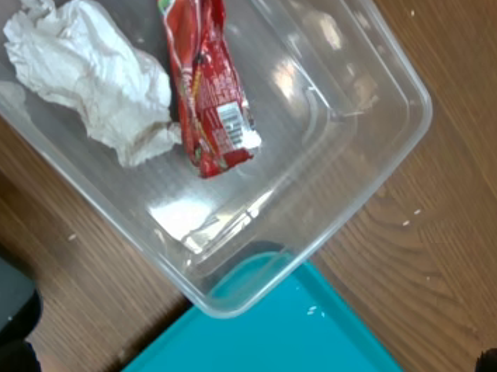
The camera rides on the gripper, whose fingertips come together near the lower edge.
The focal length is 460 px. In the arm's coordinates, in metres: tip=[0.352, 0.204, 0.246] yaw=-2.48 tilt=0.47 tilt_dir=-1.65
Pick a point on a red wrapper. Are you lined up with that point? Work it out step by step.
Red wrapper: at (221, 139)
Spot straight below the gripper: (144, 212)
Error right in the image ≈ 0.051 m
Error up in the image ≈ 0.052 m
Image right, in the arm's axes = (cos(yaw), sin(yaw)) = (cos(-2.48), sin(-2.48)) = (-0.789, -0.614)
Image up, in the arm's axes = (-sin(yaw), cos(yaw)) = (0.614, -0.789)
Move = error right * image right + error up * image up = 0.051 * (-0.789, -0.614) + 0.052 * (0.614, -0.789) = (-0.008, -0.072) m
Goal = tip + move = (0.352, 0.204) + (-0.008, -0.072) = (0.344, 0.132) m
Length of the move = sqrt((-0.008)^2 + (-0.072)^2) = 0.072 m
Lined up (within 0.02 m)? 0.072 >= 0.02, so no
